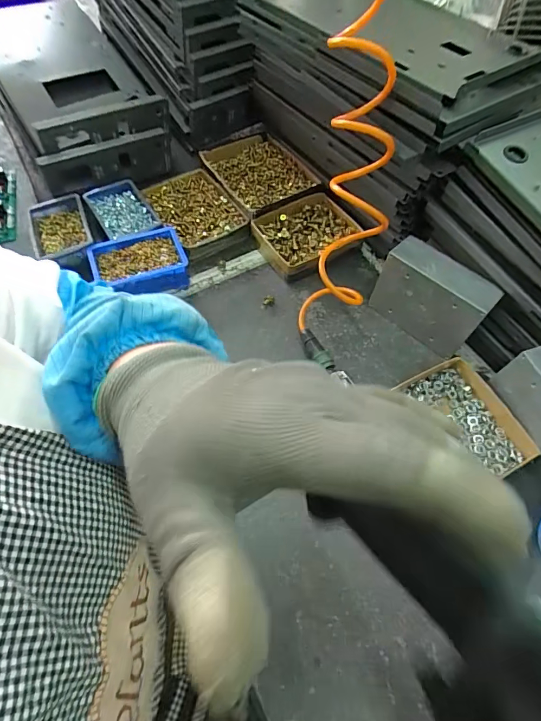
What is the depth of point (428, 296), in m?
0.592
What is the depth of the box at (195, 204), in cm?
76.2
